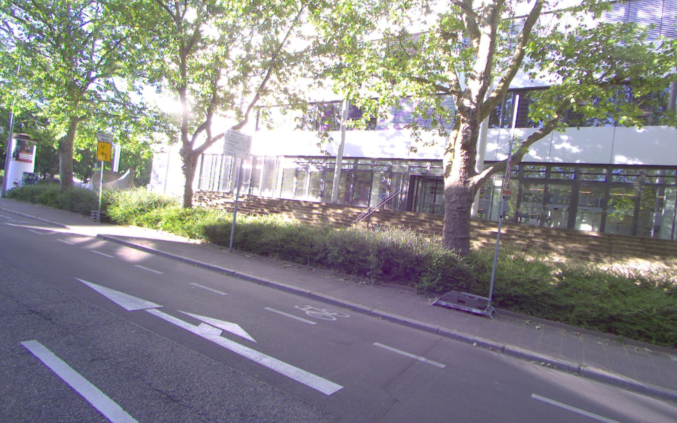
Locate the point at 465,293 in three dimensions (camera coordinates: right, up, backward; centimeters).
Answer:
(265, -165, -766)

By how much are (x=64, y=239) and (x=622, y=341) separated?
13.4m

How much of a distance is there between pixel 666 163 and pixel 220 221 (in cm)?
1867

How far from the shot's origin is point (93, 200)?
1624 centimetres

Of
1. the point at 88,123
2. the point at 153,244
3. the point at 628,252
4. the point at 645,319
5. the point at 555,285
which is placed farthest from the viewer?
the point at 88,123

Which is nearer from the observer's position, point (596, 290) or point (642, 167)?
point (596, 290)

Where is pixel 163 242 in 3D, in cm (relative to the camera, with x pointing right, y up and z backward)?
(-558, -96, -1189)

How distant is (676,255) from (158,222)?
17704mm

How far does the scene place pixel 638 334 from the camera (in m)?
6.30

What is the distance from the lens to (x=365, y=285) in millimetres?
8753

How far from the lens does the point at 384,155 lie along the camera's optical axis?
2333cm

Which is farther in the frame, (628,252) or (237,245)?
(628,252)

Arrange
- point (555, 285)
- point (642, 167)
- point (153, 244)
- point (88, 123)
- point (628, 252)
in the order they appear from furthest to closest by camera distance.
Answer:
point (88, 123), point (642, 167), point (628, 252), point (153, 244), point (555, 285)

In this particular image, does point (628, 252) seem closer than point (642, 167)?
Yes

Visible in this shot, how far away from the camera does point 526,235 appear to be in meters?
14.5

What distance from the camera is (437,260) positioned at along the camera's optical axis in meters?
8.14

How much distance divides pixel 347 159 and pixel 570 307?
19.1 metres

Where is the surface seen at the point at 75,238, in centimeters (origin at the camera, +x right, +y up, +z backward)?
(-776, -78, -1103)

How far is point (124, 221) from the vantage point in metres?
14.8

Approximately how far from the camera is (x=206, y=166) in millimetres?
33474

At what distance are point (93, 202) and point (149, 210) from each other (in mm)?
3418

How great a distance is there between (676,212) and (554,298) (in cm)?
1361

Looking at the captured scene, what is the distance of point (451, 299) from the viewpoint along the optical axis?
286 inches
